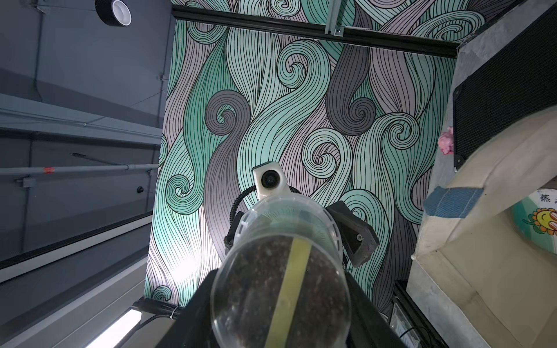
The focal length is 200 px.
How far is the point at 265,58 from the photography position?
27.20 inches

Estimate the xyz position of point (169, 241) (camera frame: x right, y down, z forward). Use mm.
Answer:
(-430, 244, 733)

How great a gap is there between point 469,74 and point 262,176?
64.7cm

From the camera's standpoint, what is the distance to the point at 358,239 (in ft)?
0.606

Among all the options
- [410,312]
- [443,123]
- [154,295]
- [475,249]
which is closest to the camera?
[475,249]

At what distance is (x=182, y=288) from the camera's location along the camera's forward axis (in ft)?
2.418

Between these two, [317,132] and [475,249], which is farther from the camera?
[317,132]

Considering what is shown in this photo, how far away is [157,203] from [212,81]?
1.535ft

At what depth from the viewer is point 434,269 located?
24.3cm

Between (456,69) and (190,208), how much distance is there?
3.174 ft

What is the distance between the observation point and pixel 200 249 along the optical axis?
728mm

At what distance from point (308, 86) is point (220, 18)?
0.374m

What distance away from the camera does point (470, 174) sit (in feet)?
0.581

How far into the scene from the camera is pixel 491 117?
385mm

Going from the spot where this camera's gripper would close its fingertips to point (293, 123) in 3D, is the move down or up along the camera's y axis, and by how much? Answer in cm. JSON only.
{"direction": "up", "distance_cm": 21.1}

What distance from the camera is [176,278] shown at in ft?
2.417

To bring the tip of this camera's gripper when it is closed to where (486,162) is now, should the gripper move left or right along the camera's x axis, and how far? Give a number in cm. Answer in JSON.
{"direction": "right", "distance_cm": 17.4}

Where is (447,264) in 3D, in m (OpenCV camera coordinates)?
(0.205, 0.108, 0.244)

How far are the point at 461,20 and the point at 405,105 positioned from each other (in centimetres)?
22.9

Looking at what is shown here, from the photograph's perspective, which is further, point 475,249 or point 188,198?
point 188,198

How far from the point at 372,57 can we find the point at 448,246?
2.023ft

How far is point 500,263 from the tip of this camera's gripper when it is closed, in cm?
32.2

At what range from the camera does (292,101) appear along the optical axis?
0.690 m

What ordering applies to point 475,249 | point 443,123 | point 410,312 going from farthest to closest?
1. point 443,123
2. point 410,312
3. point 475,249

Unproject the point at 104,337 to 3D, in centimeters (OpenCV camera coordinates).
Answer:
(-48.9, 42.0, 53.1)

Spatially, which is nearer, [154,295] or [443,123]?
[443,123]

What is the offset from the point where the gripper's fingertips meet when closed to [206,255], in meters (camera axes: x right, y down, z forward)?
(-0.288, 0.240, 0.632)
